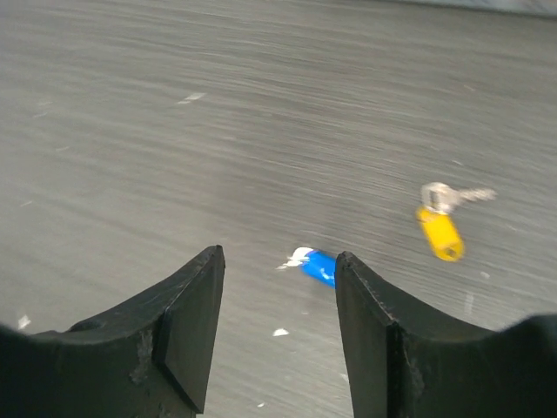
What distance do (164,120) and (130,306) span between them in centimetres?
32.4

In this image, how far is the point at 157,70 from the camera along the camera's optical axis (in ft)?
1.29

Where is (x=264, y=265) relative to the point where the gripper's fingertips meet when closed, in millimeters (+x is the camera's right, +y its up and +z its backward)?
(-12, -30, -184)

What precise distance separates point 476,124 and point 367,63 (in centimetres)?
10.7

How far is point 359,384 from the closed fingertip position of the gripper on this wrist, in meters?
0.06

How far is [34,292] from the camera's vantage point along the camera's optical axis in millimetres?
394

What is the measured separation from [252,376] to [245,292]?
0.235ft

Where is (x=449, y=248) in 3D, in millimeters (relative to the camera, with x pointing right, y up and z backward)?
(135, -31, -293)

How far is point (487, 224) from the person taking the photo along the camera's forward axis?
11.42 inches

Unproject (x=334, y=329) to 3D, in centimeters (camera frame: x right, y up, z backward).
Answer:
(4.7, -10.0, -30.9)

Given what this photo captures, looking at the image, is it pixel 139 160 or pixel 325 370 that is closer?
pixel 325 370

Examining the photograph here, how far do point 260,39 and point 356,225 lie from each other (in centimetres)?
20.4

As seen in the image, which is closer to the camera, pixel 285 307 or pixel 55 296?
pixel 285 307

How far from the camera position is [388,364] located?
0.07 metres

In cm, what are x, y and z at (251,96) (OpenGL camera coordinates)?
(-2.6, 10.7, -36.1)

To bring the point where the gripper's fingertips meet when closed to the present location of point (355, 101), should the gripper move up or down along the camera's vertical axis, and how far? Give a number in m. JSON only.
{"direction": "up", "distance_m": 0.115}

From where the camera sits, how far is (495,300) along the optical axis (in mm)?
281

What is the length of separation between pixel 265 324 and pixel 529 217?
0.23 m

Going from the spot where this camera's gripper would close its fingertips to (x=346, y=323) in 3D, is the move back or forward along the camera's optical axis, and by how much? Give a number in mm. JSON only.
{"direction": "back", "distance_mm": 29}

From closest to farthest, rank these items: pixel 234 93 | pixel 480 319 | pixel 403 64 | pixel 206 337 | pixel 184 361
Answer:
pixel 184 361, pixel 206 337, pixel 480 319, pixel 403 64, pixel 234 93

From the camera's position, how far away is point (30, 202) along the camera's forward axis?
413 mm

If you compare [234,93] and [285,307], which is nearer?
[285,307]

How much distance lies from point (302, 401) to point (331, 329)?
6.4cm

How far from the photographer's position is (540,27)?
30.1 centimetres

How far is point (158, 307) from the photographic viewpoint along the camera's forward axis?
0.289 ft

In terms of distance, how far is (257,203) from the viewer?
0.34 m

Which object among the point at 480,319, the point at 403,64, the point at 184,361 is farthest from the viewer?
the point at 403,64
